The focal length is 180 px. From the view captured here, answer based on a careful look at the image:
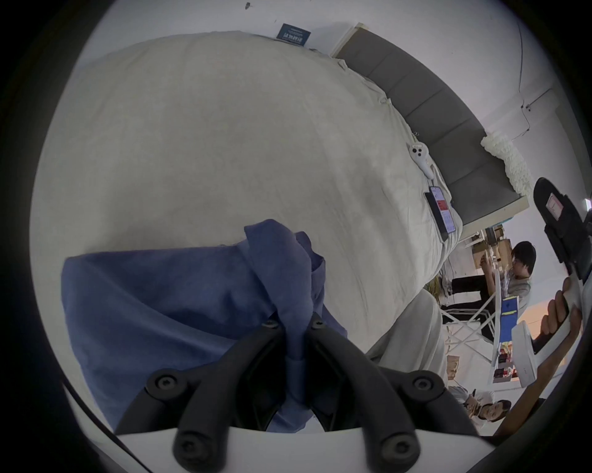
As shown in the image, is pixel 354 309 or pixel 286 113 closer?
pixel 354 309

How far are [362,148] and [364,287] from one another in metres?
0.270

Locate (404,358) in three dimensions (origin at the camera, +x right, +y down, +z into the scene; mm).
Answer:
(215, 242, 247)

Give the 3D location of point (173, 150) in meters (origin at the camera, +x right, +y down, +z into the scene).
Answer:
(-0.138, -0.097, 0.148)

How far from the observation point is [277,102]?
0.804 feet

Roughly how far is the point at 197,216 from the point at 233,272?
0.215 ft

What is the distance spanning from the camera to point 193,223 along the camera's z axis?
14.3 cm

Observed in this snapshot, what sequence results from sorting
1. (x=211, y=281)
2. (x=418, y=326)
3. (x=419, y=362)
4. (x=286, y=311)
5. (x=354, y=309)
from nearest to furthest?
(x=286, y=311) → (x=211, y=281) → (x=354, y=309) → (x=419, y=362) → (x=418, y=326)

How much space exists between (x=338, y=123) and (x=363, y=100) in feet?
0.913

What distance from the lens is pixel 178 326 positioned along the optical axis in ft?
0.335

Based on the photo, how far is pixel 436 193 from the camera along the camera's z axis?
0.445 meters

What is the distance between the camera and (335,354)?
6.4 cm

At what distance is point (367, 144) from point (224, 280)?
1.234 ft

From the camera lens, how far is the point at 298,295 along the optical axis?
10.7 centimetres

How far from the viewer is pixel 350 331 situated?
7.38 inches

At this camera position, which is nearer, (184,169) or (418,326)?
(184,169)

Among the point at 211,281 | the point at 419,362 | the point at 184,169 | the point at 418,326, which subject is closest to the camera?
the point at 211,281

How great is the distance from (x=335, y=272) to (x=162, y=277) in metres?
0.177

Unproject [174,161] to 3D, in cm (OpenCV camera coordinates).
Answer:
(-13.1, -8.2, 14.7)

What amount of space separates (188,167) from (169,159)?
2.8 centimetres

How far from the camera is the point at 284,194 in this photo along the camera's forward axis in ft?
0.643

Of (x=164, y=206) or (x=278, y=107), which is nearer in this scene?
(x=164, y=206)

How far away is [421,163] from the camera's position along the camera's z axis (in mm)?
440
